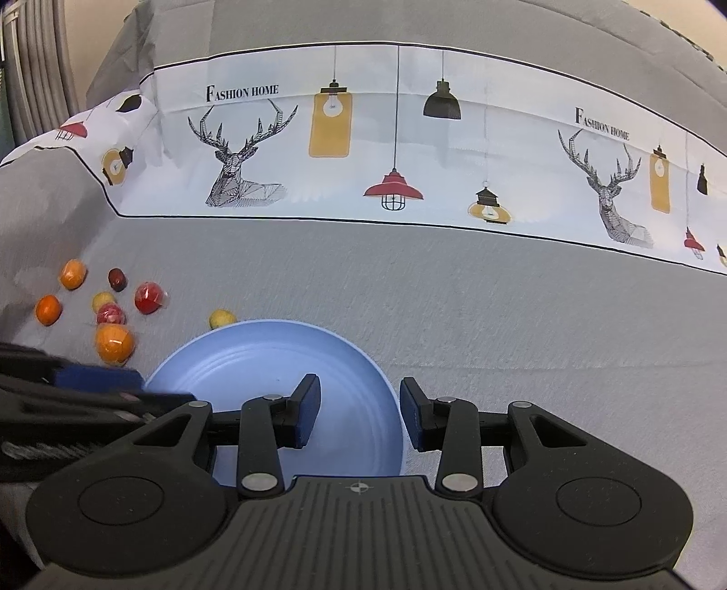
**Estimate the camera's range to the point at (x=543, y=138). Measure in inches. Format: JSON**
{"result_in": 17.1}

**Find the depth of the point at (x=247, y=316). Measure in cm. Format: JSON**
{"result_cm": 30.8}

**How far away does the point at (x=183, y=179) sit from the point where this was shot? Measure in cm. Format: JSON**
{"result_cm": 47.9}

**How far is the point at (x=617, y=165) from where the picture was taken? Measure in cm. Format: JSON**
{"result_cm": 42.8}

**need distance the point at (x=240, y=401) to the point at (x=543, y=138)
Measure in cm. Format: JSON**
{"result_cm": 54.3}

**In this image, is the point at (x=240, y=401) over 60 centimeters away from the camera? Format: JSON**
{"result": false}

